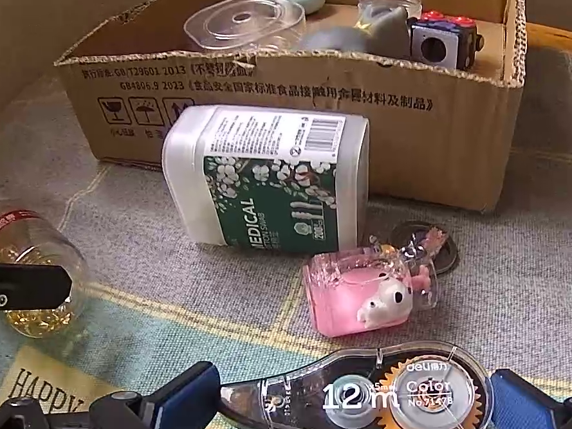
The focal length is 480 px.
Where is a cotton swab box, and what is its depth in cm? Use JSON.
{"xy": [269, 181], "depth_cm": 18.3}
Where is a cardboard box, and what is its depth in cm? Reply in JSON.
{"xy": [307, 103], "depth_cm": 20.7}
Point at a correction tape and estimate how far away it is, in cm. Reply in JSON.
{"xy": [372, 402], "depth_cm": 13.0}
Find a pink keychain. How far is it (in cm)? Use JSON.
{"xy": [365, 300], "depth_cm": 18.0}
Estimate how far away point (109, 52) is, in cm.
25.7
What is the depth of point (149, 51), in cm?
29.5
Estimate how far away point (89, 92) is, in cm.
22.8
